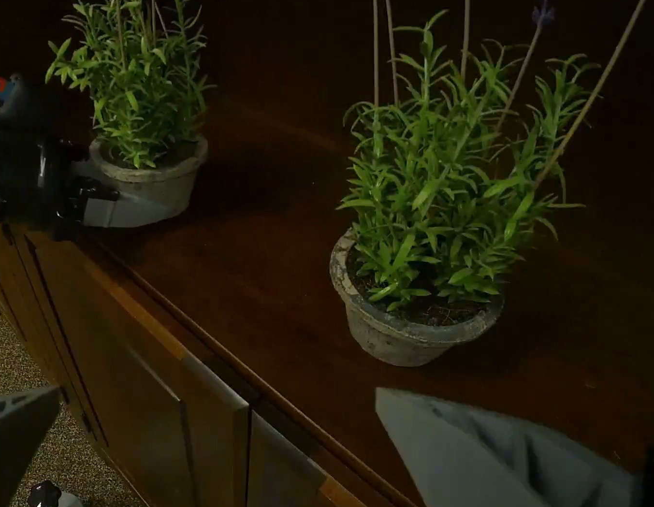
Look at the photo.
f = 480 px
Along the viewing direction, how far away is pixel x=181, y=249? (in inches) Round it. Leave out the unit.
15
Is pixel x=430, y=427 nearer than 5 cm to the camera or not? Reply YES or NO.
NO
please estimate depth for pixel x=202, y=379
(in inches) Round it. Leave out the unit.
12
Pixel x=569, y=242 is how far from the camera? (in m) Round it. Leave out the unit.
0.43
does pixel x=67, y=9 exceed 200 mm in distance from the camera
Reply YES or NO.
YES
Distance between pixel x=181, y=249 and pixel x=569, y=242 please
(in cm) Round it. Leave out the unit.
33
